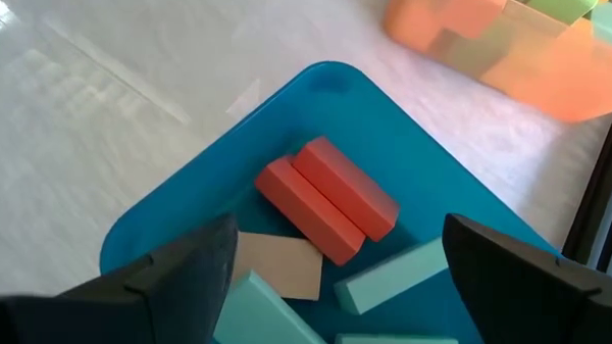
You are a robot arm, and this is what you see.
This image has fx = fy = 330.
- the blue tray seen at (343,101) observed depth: 16.0 centimetres
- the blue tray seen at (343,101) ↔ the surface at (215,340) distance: 12.3 centimetres
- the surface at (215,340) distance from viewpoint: 14.5 centimetres
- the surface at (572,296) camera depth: 6.1 centimetres
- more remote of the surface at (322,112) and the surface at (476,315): The surface at (322,112)
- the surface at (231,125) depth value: 20.4 centimetres
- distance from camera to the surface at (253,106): 21.0 centimetres
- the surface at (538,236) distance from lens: 13.8 centimetres
